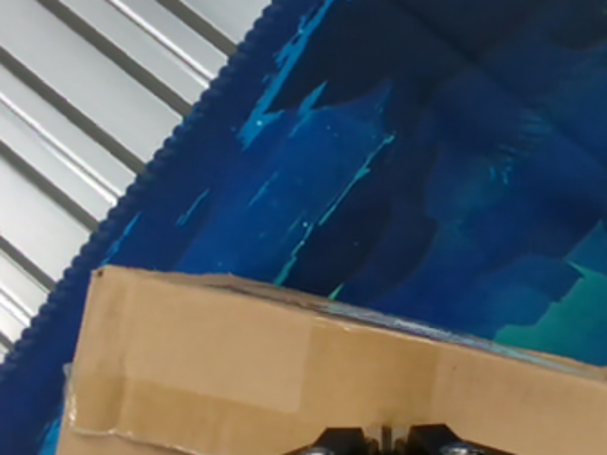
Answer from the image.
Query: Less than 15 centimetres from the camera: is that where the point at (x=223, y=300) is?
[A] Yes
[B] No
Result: B
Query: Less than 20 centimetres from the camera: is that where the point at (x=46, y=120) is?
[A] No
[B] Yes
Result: A
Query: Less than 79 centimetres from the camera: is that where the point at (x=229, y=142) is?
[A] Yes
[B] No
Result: A
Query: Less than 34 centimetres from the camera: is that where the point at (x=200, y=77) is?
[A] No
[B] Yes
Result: A
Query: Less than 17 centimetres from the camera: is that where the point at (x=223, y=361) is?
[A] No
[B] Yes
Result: A
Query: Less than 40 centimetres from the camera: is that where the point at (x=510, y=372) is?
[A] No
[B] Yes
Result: B
